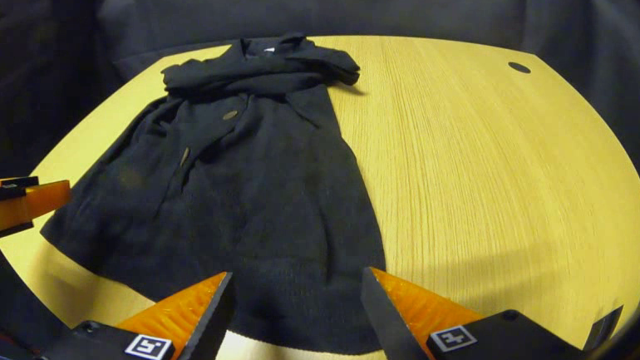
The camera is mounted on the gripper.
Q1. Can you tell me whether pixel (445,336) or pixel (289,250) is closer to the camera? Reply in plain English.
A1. Pixel (445,336).

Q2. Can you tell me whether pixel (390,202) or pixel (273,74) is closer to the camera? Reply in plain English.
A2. Pixel (390,202).

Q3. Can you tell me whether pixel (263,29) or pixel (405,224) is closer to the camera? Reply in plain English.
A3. Pixel (405,224).

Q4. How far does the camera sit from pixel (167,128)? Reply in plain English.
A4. 12.6in, roughly.

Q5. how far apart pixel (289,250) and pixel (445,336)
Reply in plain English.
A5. Roughly 5.4in in a straight line.

